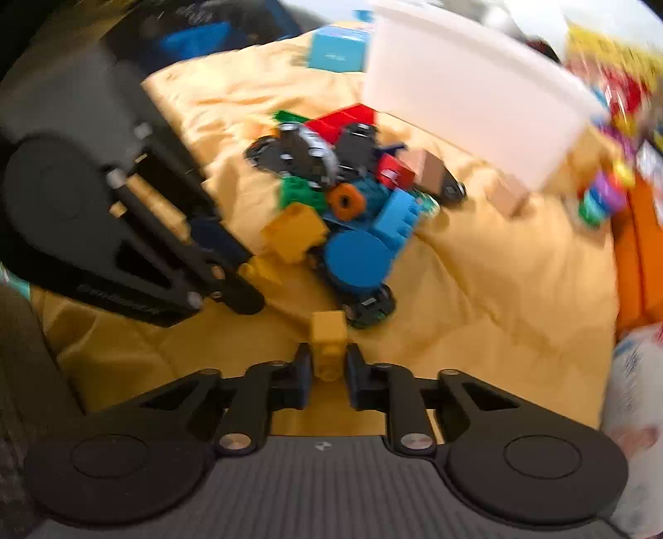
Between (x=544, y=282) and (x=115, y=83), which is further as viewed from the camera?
(x=544, y=282)

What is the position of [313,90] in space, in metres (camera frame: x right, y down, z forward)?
(-0.018, -0.223, 0.319)

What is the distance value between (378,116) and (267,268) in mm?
236

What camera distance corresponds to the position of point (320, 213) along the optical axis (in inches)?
7.99

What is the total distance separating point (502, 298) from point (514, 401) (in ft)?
0.496

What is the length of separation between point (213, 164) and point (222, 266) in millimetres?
132

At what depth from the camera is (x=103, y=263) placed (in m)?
0.071

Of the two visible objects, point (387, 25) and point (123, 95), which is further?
point (387, 25)

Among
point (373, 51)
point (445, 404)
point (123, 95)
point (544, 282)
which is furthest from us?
point (373, 51)

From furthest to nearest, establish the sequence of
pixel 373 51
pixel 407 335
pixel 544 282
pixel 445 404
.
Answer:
pixel 373 51 → pixel 544 282 → pixel 407 335 → pixel 445 404

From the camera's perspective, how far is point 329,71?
1.203 feet

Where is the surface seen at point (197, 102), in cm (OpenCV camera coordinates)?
(-14.6, -19.5, 28.1)

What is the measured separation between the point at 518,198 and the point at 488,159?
0.080 m

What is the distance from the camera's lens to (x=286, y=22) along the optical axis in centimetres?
63.3

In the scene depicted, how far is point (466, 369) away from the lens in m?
0.164

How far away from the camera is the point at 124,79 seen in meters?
0.104

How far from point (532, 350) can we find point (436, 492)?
0.181 m

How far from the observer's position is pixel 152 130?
0.395 ft

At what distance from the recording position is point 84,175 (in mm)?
74

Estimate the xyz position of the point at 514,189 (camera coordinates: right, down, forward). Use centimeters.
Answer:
(16.9, -8.1, 23.8)

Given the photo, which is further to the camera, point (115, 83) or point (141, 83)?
point (141, 83)

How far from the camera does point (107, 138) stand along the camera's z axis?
0.089 meters

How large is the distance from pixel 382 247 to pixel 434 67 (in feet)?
0.695
